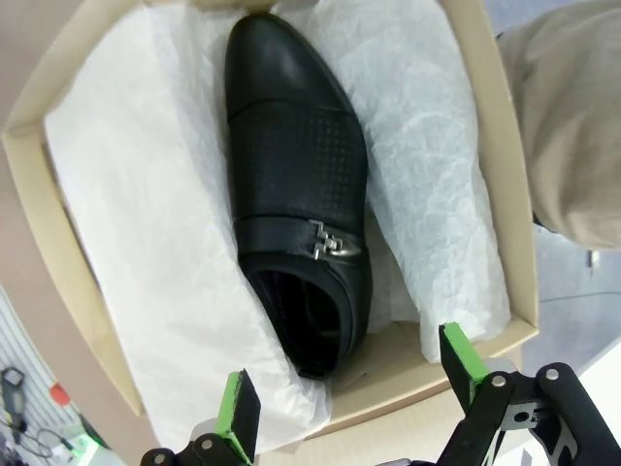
Prompt: the black shoe at x=296, y=194, width
(in inches) A rough figure will do.
Response: That'd be about 4 in.

Prompt: Find the depth of the black shoe at x=296, y=194. (in inches) A rough figure will do.
Response: It's roughly 8 in from the lens.

